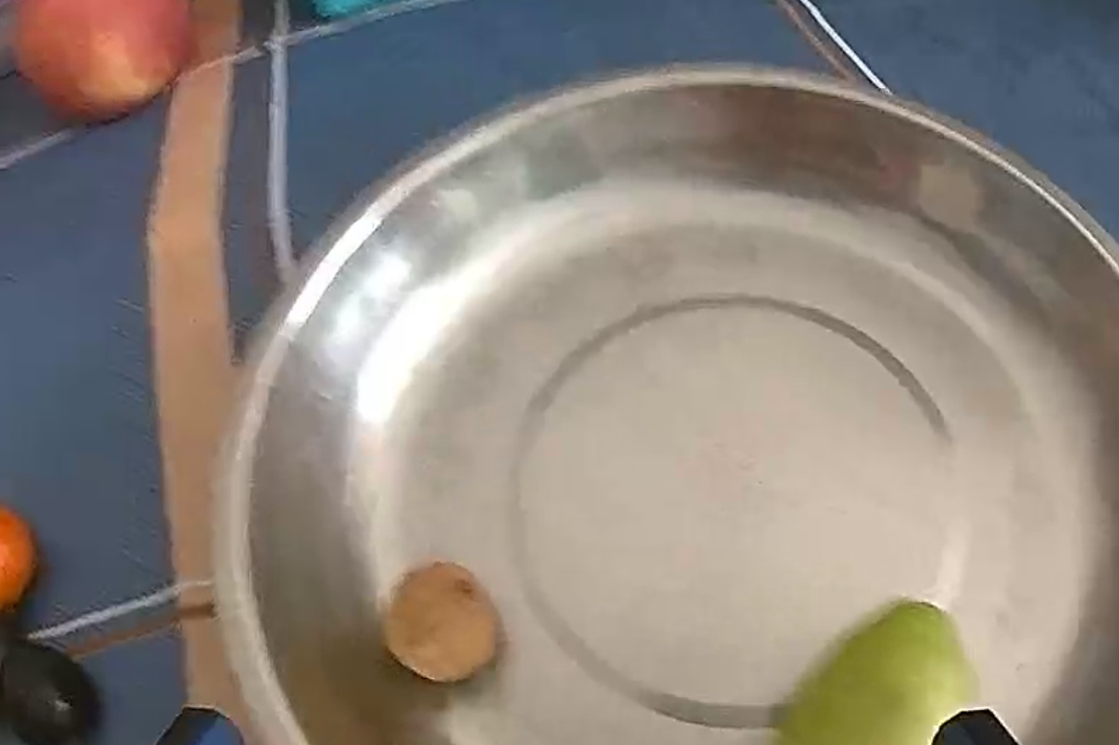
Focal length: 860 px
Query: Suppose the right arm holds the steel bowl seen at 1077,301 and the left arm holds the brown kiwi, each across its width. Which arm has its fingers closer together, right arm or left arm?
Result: Left arm.
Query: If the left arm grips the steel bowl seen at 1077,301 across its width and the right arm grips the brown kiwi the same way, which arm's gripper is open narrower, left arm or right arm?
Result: Right arm.
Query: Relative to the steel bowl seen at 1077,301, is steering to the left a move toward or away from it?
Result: Away from.
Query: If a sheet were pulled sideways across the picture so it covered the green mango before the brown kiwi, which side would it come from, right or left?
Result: Right.
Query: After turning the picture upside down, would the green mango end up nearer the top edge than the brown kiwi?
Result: Yes.
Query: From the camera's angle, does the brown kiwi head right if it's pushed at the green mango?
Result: Yes.
